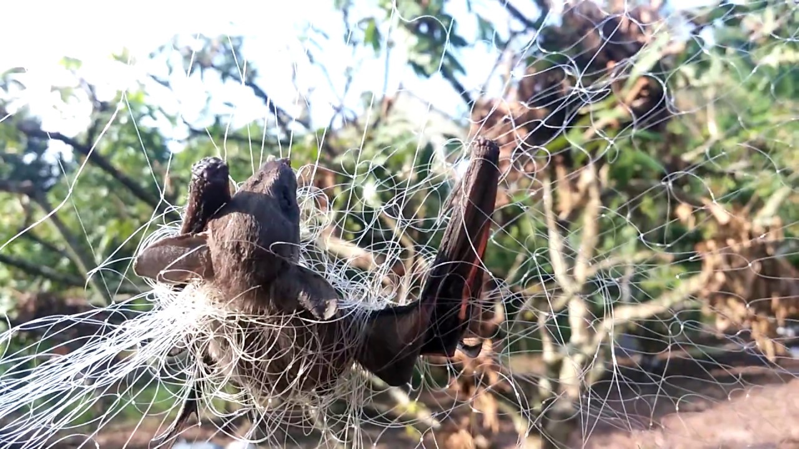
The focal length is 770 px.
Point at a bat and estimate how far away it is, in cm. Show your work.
Location: (303, 295)
Opposite edges: (137, 273), (479, 289)
Apparent size = sqrt((479 - 137)**2 + (289 - 273)**2) = 342 px
Physical size ~ 10.5 cm
Depth = focal length * physical size / apparent size = 770 * 10.5 / 342 = 23.6 cm
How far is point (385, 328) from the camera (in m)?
0.243
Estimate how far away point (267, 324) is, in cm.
23.6
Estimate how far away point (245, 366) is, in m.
0.253
